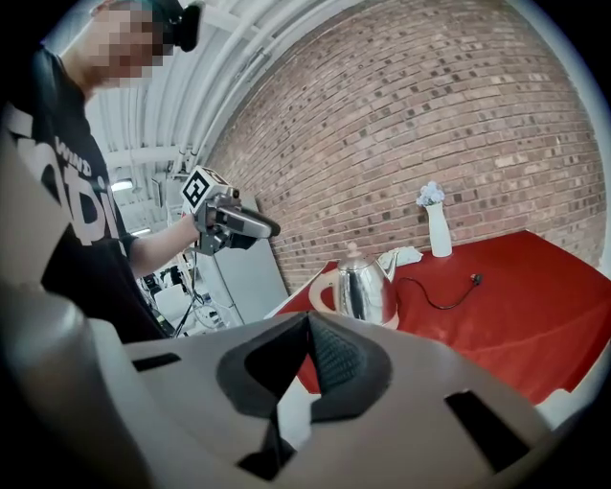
<question>how much farther is the white vase located at (438, 225) compared to the kettle located at (360, 286)
Give it in mm.</question>
<answer>196 mm</answer>
<question>Estimate depth: point (336, 271). Give it in mm.</question>
<answer>346 mm</answer>
<question>In this photo, does point (360, 135) lie less than 380 mm from the point the shot was taken from? (yes/no)</question>
<answer>no</answer>
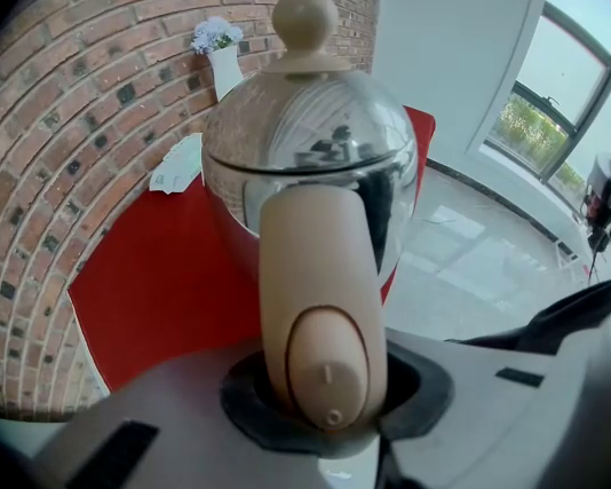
<question>how much farther is point (473, 228) compared to point (196, 189)
Give it in mm.</question>
<answer>726 mm</answer>
<question>Estimate depth: point (467, 329). Give it in mm.</question>
<answer>770 mm</answer>
<question>In this photo, does point (247, 298) lie less than 100 mm from the point the shot was taken from? (yes/no)</question>
<answer>no</answer>
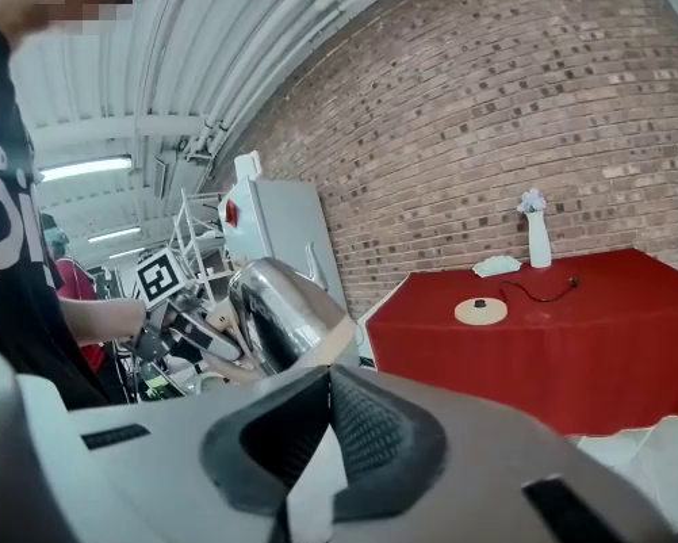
<question>how much farther is point (298, 232) compared to point (514, 312)
Give it in mm.</question>
<answer>768 mm</answer>
<question>Estimate depth: the kettle located at (278, 309). Give it in mm.</question>
<answer>256 mm</answer>
<question>In this photo, does point (175, 157) lie less than 5000 mm from the point the shot was taken from? (yes/no)</question>
<answer>yes</answer>
